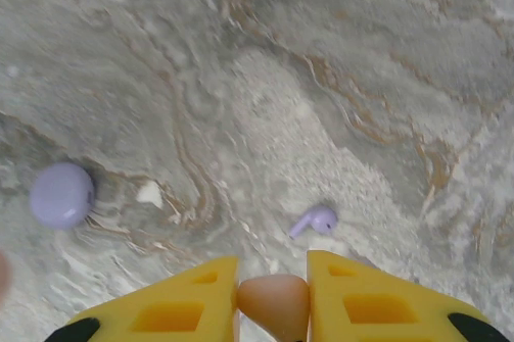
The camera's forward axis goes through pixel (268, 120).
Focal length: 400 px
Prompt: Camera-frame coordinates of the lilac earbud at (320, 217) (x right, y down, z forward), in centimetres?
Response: 3.2, 6.1, 25.0

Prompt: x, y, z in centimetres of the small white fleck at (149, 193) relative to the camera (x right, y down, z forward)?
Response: -8.8, 5.4, 29.4

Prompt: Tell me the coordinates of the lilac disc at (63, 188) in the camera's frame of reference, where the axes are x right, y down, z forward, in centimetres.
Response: -15.0, 4.9, 29.0

